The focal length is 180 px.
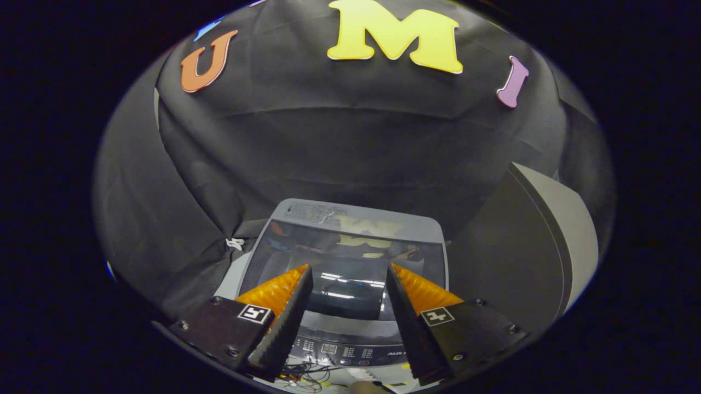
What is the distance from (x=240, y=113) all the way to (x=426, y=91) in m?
0.405

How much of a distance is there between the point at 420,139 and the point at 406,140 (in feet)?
0.108

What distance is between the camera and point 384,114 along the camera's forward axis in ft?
1.009

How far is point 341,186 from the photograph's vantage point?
0.433 m

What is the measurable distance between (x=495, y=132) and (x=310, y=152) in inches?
18.27

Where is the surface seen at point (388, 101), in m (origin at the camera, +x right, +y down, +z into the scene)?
(0.063, -0.216, 0.286)

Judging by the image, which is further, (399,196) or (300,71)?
(399,196)

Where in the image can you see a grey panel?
(553, 230)

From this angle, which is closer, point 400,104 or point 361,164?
point 400,104

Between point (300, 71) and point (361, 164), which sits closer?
point (300, 71)

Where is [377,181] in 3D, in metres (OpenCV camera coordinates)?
(0.052, -0.049, 0.422)

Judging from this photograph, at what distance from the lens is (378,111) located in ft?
1.000

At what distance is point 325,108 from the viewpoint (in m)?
0.300

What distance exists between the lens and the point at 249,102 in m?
0.274

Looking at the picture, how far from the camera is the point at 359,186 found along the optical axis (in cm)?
43.1

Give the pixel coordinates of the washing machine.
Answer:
(350, 273)

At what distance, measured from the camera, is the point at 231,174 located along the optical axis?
16.72 inches

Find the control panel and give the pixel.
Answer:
[345, 351]

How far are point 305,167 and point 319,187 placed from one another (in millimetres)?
68

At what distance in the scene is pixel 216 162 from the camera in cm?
39.2
